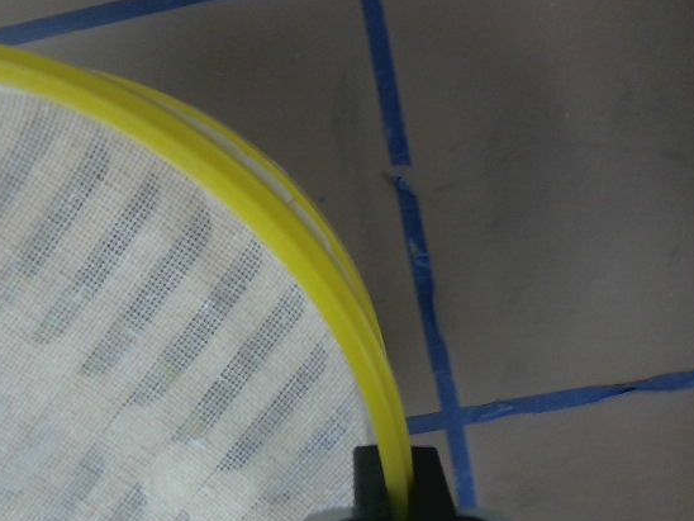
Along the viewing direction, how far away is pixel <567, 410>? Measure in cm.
Looks like 29 cm.

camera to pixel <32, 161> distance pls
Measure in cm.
Roughly 14 cm from the viewpoint.

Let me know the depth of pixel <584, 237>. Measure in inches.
Approximately 11 in.

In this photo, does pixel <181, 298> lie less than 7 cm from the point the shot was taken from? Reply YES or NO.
NO.

